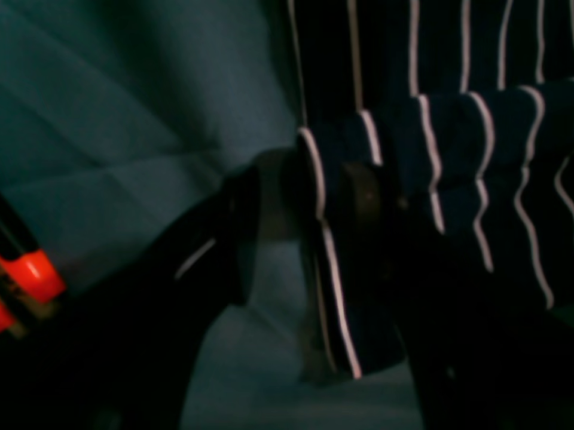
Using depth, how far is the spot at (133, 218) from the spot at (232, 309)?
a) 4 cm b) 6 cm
b
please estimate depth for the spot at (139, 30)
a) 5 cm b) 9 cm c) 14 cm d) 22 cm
c
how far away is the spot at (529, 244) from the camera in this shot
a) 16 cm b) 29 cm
a
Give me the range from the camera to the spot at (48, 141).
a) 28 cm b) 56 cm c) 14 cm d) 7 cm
c
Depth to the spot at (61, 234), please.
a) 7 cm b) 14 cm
b
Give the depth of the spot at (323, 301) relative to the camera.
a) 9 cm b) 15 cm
b
